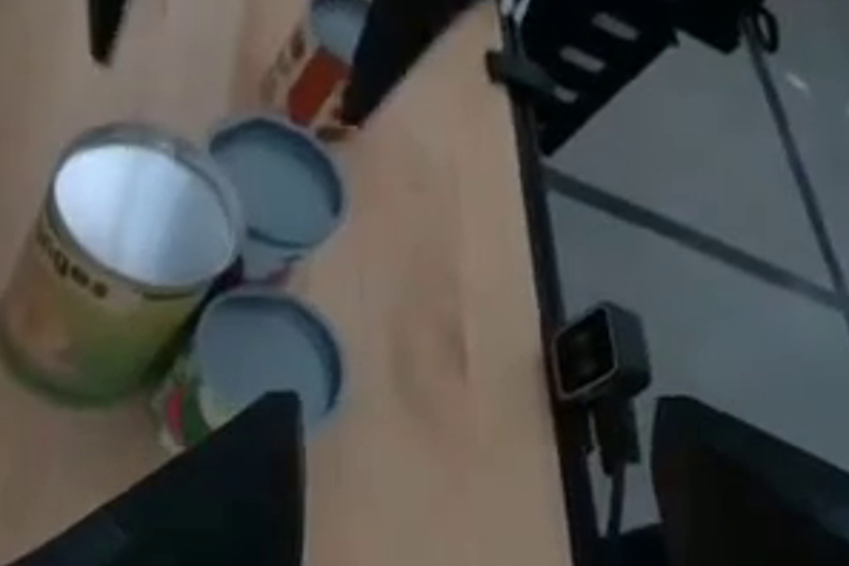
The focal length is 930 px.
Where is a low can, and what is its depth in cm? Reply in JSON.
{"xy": [132, 244], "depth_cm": 30.8}
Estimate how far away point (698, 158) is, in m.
2.286
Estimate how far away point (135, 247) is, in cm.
30.8
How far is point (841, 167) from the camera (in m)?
2.695
